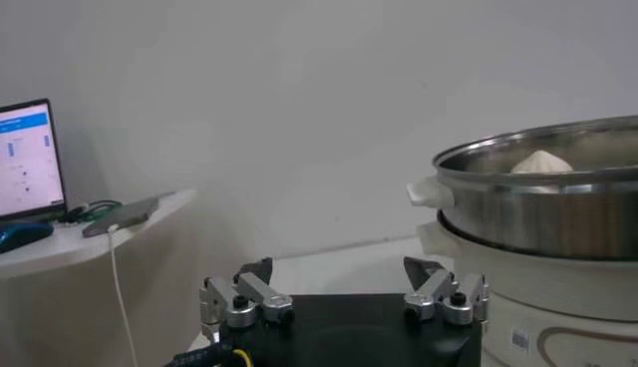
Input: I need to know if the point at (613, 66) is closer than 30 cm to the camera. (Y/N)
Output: N.
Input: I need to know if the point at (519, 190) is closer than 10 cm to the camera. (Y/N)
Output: N.
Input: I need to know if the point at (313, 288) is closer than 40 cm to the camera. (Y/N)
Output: N.
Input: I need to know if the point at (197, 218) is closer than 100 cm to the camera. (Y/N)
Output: Y.
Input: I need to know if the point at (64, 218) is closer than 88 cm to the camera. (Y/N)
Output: Y.
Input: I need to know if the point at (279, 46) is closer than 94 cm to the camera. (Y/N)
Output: Y.
